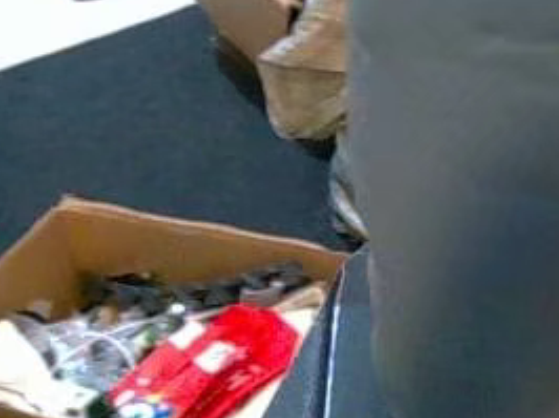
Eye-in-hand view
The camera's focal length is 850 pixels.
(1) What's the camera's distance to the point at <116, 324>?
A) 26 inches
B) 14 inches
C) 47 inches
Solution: C
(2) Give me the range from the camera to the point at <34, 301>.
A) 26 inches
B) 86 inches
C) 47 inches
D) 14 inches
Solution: C
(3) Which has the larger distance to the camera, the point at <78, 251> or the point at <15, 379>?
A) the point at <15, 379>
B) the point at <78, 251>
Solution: B
